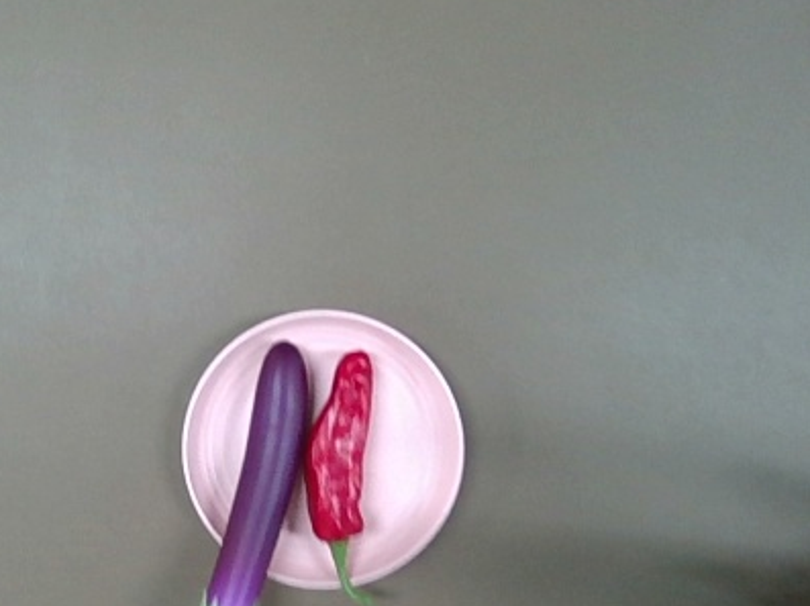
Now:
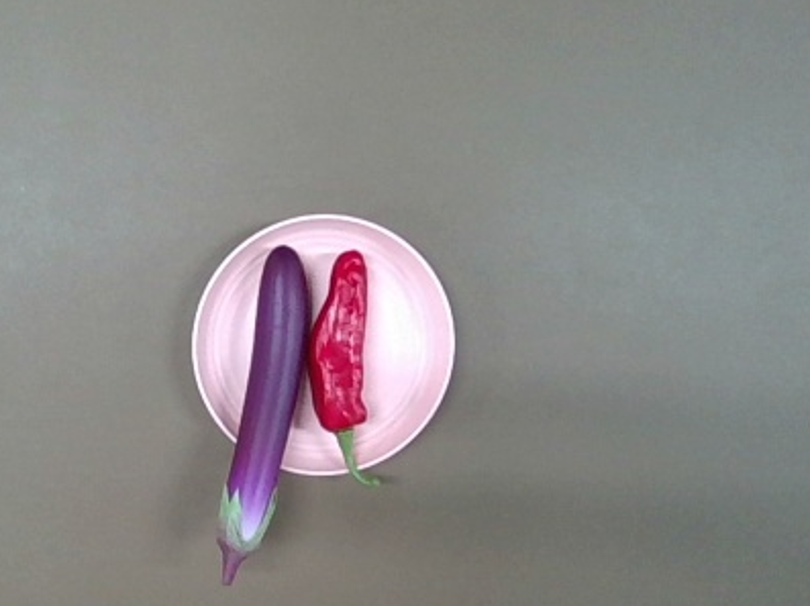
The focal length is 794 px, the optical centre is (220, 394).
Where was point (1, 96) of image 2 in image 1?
[7, 167]
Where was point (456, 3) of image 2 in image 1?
[485, 97]
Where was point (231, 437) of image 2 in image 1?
[217, 539]
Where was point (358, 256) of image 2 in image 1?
[364, 356]
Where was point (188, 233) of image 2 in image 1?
[189, 319]
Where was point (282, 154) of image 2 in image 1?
[292, 243]
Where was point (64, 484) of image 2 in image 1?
[41, 570]
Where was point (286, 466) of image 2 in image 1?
[274, 573]
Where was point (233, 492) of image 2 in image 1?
[212, 601]
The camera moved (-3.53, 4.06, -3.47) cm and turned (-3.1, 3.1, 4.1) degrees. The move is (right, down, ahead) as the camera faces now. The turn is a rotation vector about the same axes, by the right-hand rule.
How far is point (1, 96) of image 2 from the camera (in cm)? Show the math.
In image 1: (7, 167)
Lens distortion: small
Without the rotation = (7, 167) rotated by (3.1, -3.1, -4.1) degrees = (-62, 134)
Disparity in x = -62 − 1 = -63 px
Pixels from centre = -62 − 220 = -282 px
Depth = (focal length × move right − pixels from centre × move ahead) ÷ disparity = (794 × (-3.53) − (-282) × (-3.47)) ÷ (-63) = (-2802.82 − 978.54) ÷ (-63) = -3781.36 ÷ (-63) = 60.0 cm
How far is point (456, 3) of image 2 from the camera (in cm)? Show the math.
In image 1: (485, 97)
Lens distortion: small
Without the rotation = (485, 97) rotated by (3.1, -3.1, -4.1) degrees = (420, 35)
Disparity in x = 420 − 456 = -36 px
Pixels from centre = 420 − 220 = 200 px
Depth = (focal length × move right − pixels from centre × move ahead) ÷ disparity = (794 × (-3.53) − 200 × (-3.47)) ÷ (-36) = (-2802.82 − (-694)) ÷ (-36) = -2108.82 ÷ (-36) = 58.6 cm
